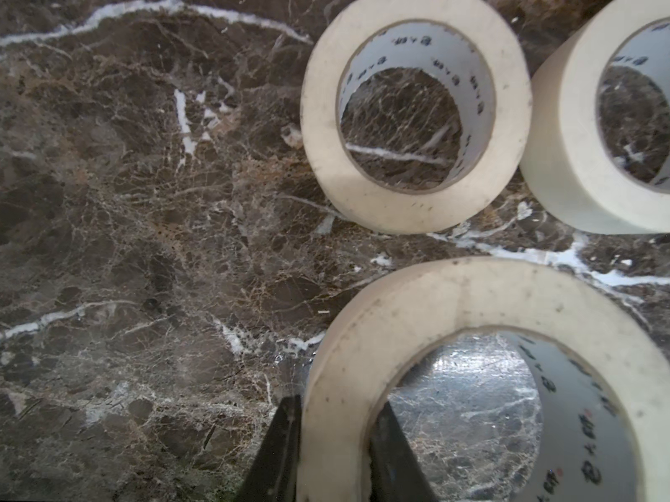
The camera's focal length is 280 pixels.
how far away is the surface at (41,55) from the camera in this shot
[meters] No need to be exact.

0.18 meters

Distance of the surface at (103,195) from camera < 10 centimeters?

nope

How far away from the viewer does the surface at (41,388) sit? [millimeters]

190 millimeters

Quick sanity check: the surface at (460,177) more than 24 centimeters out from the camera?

nope

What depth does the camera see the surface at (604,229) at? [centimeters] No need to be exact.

16 centimeters

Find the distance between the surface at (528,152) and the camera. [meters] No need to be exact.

0.16 meters

